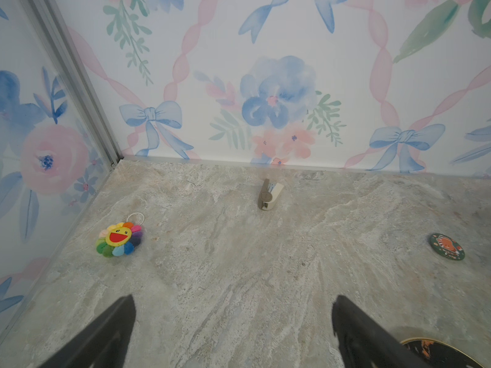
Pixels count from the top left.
Q1. Report the distance the round badge at (445, 246) lies ahead of the fingertips along the gripper's heading. Answer in centimeters.
A1. 21.1 cm

Q2. The gripper needs to line up with the round badge at (445, 246); what side-to-side move does that take in centimeters?
A2. 36.4 cm right

